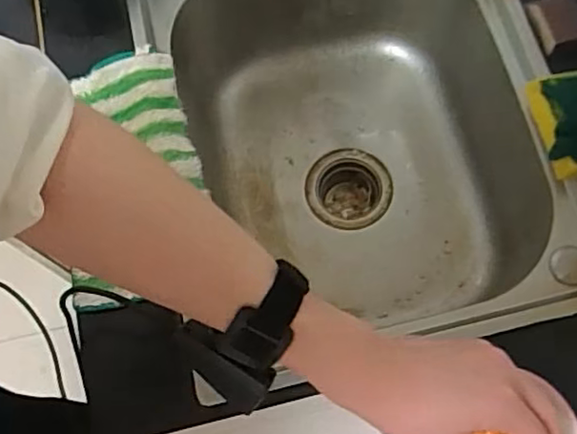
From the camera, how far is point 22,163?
0.298m

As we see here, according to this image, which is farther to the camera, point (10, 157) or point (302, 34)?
point (302, 34)

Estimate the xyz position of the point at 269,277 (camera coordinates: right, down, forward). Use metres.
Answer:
(-0.011, 0.036, 0.366)

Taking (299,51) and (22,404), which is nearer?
(22,404)

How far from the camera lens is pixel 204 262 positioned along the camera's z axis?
0.348 metres

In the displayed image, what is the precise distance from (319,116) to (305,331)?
53.4 cm

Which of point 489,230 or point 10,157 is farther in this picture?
point 489,230

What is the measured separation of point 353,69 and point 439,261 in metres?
0.293

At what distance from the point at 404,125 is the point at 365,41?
0.412 ft

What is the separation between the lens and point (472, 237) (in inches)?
29.93

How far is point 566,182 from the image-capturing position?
0.584 metres

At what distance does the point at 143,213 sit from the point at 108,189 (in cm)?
2.2

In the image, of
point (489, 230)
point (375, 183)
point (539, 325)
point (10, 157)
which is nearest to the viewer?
point (10, 157)

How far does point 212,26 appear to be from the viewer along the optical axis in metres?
0.773

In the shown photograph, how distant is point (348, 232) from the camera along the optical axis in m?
0.793

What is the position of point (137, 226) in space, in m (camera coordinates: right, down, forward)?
(-0.079, 0.005, 0.332)

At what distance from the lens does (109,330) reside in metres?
0.627

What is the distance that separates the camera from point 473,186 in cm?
78.1

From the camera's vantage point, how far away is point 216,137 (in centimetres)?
85.7

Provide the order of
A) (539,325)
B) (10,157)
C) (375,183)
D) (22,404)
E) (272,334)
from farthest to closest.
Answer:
(375,183), (22,404), (539,325), (272,334), (10,157)

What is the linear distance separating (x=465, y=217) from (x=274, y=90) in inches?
12.32

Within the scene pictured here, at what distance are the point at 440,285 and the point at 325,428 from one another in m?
0.301

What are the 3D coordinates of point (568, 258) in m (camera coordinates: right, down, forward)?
(0.261, 0.039, 0.564)
